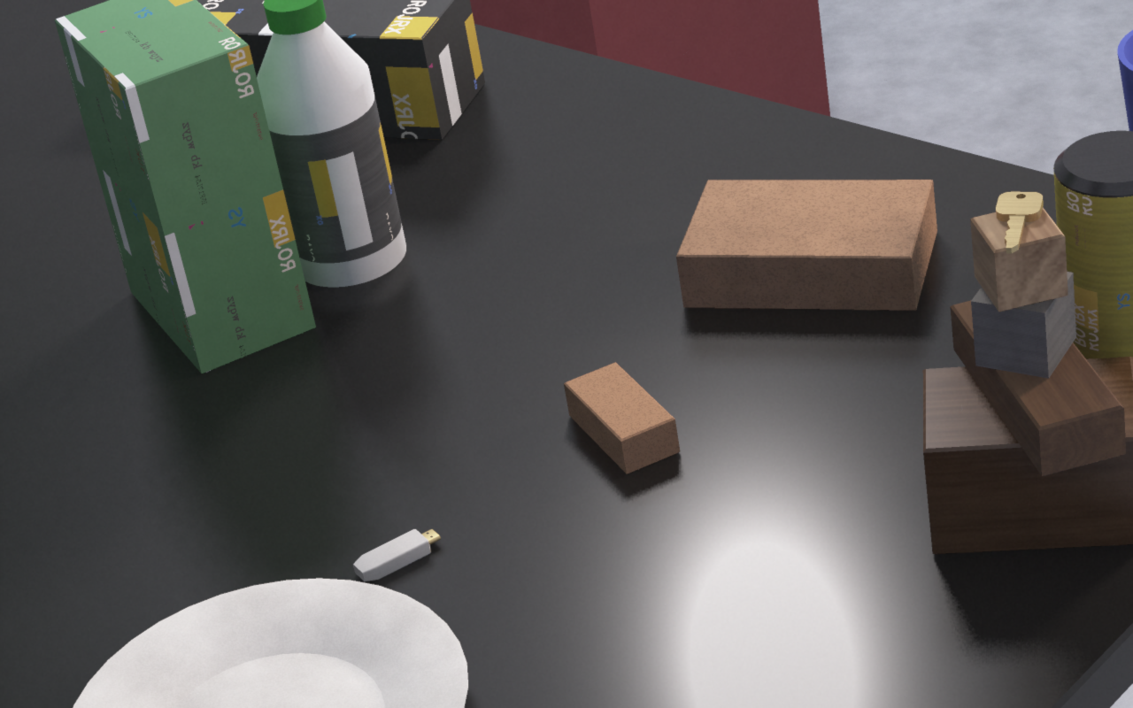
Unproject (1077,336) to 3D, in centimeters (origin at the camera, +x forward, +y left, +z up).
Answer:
(115.5, -22.5, 0.8)

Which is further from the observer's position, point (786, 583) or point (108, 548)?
point (108, 548)

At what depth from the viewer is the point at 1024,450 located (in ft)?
3.557

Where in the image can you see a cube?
(1024,334)

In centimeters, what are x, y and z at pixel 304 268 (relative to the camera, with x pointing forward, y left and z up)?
(139.8, 14.0, 4.6)

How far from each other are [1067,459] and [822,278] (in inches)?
9.93

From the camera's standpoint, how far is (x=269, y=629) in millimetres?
1138

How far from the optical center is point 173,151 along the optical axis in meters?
1.278

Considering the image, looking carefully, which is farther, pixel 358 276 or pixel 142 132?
pixel 358 276

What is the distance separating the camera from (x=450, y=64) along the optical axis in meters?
1.520

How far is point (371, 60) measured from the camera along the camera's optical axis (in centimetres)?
150.1

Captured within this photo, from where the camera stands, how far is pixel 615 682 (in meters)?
1.089

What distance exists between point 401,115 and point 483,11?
1.402 metres

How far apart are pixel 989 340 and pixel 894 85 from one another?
7.629 feet

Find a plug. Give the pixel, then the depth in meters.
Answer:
(395,554), 1.174 meters

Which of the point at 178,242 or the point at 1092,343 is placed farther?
the point at 178,242

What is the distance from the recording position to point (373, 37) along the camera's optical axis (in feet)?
4.894

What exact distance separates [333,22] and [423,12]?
53mm

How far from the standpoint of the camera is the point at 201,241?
130.7cm
